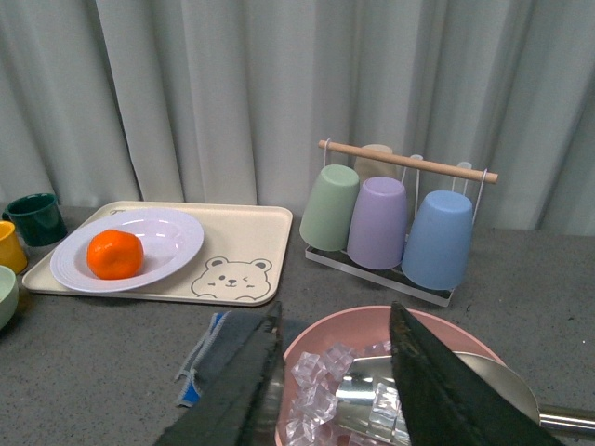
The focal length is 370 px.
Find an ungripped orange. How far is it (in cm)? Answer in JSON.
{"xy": [114, 251], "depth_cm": 51.3}
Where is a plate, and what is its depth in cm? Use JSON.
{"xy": [170, 234], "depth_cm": 64.8}
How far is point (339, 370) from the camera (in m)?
0.328
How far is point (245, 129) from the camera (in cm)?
64.4
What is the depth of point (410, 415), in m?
0.085
